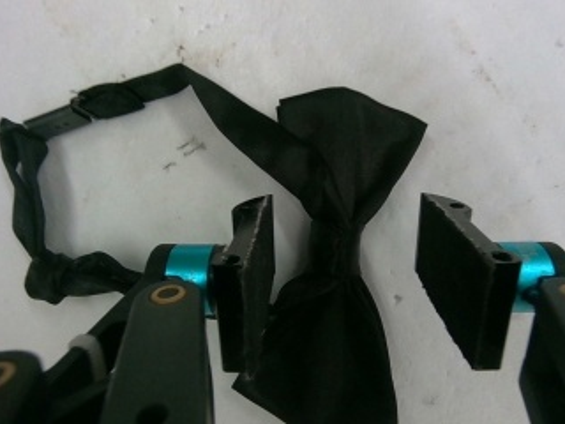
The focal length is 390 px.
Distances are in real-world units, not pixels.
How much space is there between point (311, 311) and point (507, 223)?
0.070 metres

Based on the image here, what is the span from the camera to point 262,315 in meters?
0.085

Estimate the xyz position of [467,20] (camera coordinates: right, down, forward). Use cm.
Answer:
(6.3, -6.6, 12.7)

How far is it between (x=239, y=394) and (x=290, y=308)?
3.6 cm

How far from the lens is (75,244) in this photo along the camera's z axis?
0.432ft

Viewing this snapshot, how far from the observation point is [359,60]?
0.129m

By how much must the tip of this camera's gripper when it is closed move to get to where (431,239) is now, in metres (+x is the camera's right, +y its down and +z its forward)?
(0.019, 0.000, -0.022)

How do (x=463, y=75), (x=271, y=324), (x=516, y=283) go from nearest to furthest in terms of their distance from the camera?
(x=516, y=283) < (x=271, y=324) < (x=463, y=75)

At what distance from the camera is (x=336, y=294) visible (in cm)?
11.1

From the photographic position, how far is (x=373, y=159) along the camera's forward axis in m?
0.118

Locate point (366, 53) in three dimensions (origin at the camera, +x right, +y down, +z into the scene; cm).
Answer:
(2.9, -5.4, 12.9)

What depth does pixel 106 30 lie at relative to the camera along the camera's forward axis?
13.8 cm

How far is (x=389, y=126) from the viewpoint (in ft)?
0.388

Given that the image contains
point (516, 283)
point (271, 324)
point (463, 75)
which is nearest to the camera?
point (516, 283)

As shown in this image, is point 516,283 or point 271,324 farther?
point 271,324

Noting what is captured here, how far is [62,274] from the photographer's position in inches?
4.81

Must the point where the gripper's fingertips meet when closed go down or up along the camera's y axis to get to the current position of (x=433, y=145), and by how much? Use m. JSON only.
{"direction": "up", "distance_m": 0.028}

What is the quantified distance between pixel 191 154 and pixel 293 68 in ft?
0.149

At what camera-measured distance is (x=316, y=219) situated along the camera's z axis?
0.385ft

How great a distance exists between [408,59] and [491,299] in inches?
3.59

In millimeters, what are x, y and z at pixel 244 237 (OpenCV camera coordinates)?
(-8, 5, 80)

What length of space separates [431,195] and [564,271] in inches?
1.26

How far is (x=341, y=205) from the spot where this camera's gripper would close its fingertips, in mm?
9

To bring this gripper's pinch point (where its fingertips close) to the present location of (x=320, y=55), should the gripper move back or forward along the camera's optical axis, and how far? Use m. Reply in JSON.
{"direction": "forward", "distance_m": 0.019}

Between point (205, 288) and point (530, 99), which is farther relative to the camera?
point (530, 99)

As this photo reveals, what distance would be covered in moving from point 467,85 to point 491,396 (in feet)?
0.330

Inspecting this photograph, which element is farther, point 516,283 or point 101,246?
point 101,246
